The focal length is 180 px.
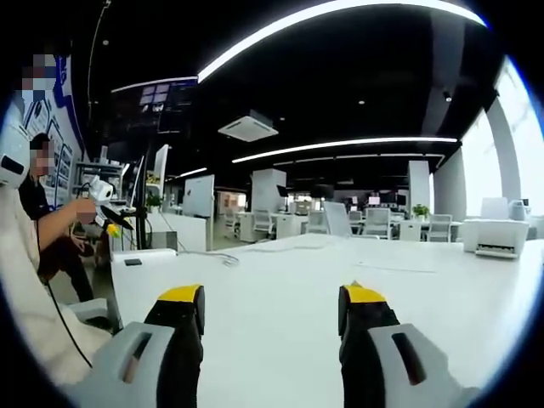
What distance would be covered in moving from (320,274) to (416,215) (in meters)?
3.48

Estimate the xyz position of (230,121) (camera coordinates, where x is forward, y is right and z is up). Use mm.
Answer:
(3094, -781, 1639)

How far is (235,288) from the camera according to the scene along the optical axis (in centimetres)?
34.0

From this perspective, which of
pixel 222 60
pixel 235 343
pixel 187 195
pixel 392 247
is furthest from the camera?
pixel 187 195

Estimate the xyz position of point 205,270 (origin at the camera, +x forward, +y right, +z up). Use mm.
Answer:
(423, -173, -167)

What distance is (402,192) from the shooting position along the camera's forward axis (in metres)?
4.39

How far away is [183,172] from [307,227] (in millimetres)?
3741

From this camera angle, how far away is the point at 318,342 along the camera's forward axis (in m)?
0.17

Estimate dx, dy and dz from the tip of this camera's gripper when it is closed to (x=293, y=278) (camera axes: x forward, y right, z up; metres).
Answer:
(0.286, 0.043, -0.121)

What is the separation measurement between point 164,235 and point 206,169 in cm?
356.3

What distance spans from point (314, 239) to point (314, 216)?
2945 millimetres

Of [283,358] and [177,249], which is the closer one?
[283,358]

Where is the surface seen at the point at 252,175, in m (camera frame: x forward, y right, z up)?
(5.078, -0.536, 0.894)

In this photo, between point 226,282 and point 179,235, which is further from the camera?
point 179,235

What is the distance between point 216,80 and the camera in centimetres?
213.2

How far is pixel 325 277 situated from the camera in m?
0.42

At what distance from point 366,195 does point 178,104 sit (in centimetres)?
531.4

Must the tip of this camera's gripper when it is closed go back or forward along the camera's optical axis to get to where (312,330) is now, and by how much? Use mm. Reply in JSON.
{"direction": "forward", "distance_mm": 76}

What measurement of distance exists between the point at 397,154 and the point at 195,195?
5.12 metres

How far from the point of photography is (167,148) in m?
3.04

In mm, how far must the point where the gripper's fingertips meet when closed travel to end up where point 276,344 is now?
124

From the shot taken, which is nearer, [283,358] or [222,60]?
[283,358]

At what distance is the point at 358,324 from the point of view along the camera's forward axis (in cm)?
6.2

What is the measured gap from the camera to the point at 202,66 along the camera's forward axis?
5.520ft

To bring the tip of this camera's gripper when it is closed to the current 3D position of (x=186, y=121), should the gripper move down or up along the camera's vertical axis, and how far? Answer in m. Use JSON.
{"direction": "up", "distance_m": 0.479}

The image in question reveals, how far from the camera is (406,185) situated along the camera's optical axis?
4320 mm

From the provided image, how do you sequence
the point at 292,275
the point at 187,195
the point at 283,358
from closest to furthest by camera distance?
the point at 283,358, the point at 292,275, the point at 187,195
